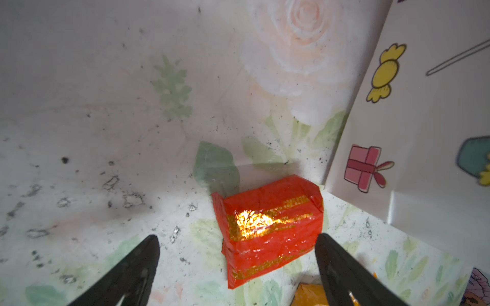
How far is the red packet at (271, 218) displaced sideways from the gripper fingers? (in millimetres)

23 right

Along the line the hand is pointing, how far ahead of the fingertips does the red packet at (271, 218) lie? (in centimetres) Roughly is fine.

2

